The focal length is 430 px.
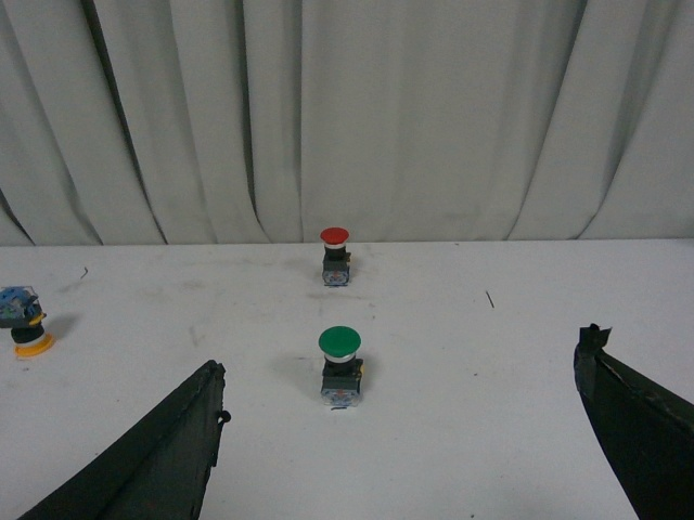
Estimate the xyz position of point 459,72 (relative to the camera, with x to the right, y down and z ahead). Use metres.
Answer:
(0.140, -0.243, 0.538)

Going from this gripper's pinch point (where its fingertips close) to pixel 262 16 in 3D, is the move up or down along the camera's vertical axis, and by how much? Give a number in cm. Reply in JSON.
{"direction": "up", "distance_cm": 31.4}

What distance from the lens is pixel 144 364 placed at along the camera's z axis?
47.2cm

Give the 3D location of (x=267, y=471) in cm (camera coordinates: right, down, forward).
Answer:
(-6.7, 17.3, 35.8)

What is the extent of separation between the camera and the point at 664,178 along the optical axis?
62.2 cm

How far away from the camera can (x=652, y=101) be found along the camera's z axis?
21.85 inches

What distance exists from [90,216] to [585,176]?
0.75 meters

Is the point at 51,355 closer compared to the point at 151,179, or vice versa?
the point at 51,355

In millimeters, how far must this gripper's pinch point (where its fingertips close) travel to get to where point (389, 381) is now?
359

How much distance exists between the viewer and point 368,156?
60.6 cm

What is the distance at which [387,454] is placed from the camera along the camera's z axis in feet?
1.22

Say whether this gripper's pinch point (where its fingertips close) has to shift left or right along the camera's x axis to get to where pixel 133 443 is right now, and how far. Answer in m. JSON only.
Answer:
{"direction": "left", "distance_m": 0.044}

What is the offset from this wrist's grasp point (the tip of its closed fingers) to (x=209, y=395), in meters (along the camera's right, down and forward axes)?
(-0.037, 0.005, -0.010)

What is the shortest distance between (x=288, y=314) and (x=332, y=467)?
0.727 ft

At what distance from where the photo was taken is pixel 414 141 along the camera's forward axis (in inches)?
23.33

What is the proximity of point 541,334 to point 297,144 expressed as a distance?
0.40m

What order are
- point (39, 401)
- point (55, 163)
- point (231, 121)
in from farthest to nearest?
point (55, 163) → point (231, 121) → point (39, 401)

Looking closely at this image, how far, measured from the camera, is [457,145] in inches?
23.51

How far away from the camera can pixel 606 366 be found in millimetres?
89

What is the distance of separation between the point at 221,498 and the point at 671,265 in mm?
676

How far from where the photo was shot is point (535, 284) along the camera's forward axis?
596 mm

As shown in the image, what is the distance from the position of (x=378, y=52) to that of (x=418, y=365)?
37.4 cm

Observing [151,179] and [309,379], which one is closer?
[309,379]

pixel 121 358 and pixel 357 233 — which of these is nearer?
pixel 121 358

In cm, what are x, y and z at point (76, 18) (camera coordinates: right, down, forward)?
(-32.4, -29.5, 51.2)

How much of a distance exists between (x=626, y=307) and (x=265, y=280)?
0.48 metres

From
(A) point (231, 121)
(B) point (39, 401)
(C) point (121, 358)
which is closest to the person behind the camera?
(B) point (39, 401)
